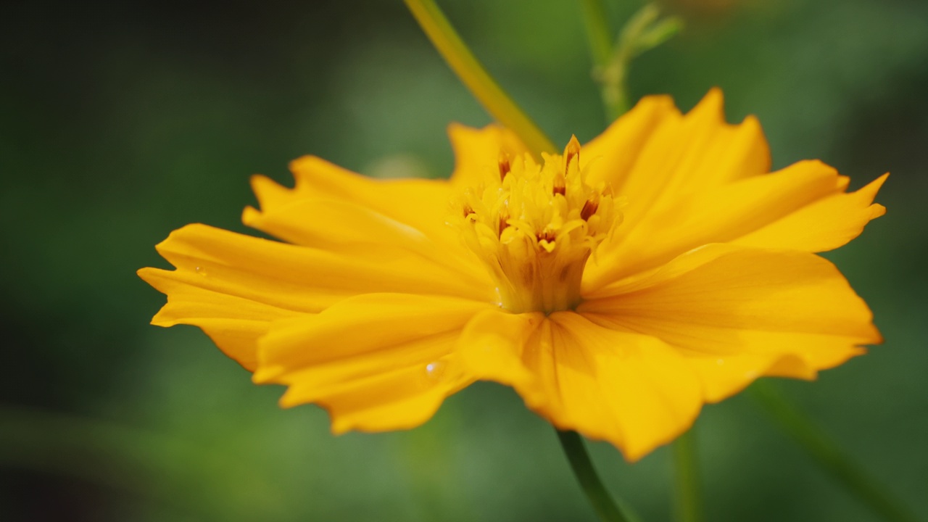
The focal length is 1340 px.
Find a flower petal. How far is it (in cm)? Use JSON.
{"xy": [275, 283], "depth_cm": 10.1}
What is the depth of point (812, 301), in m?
0.089
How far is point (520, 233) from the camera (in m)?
0.099
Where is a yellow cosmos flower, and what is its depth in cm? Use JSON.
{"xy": [540, 280], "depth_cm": 10.1}
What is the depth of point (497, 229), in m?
0.101
